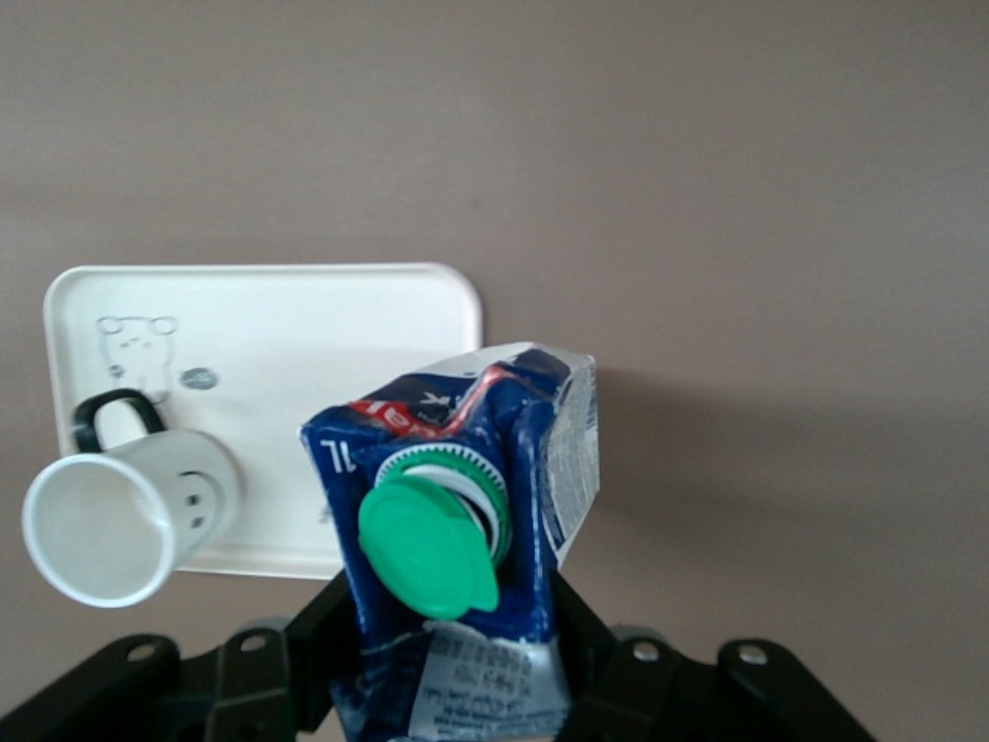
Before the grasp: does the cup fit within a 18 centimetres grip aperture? yes
